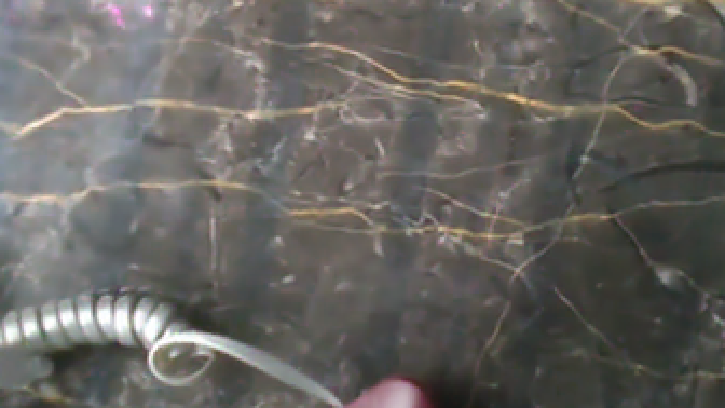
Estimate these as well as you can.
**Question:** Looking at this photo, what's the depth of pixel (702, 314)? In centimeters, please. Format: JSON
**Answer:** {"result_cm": 25.2}

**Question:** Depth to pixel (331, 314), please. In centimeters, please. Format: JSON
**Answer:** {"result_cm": 27.2}

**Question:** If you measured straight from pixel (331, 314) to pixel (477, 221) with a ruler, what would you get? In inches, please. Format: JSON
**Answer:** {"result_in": 1.9}

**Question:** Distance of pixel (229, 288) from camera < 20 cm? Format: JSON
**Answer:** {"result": false}

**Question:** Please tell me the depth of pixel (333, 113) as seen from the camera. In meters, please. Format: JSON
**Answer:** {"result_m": 0.267}

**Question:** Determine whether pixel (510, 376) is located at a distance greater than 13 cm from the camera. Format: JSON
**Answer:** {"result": true}

